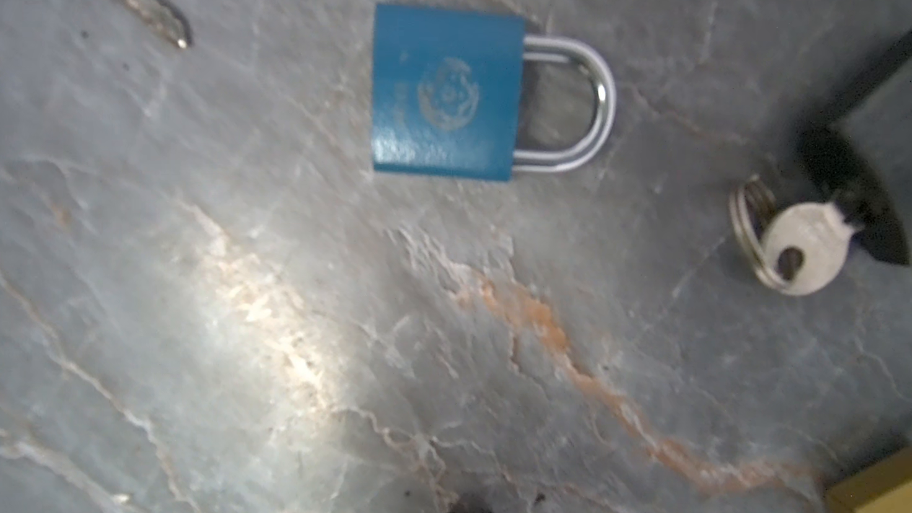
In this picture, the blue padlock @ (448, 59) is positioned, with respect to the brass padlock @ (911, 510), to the left.
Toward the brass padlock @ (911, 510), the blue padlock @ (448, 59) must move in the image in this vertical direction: down.
